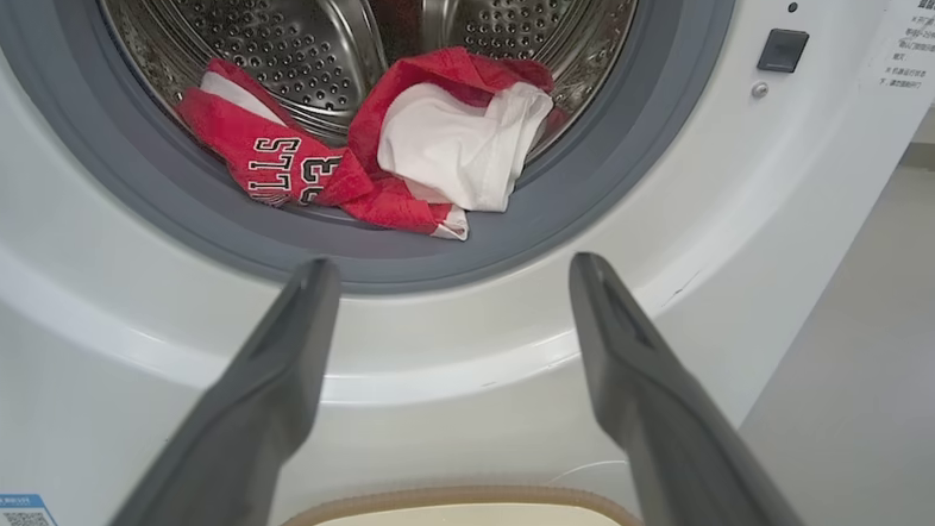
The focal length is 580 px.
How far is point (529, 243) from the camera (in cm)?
34.9
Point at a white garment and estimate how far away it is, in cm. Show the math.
Pixel: (453, 146)
Endpoints: (384, 122), (527, 153)
Size in pixels = sqrt((527 - 384)^2 + (153 - 122)^2) = 146 px
True size ≈ 9.9 cm
Distance = focal length * true size / size in pixels = 580 * 9.9 / 146 = 39.3 cm
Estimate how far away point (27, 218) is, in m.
0.289
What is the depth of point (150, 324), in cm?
33.7
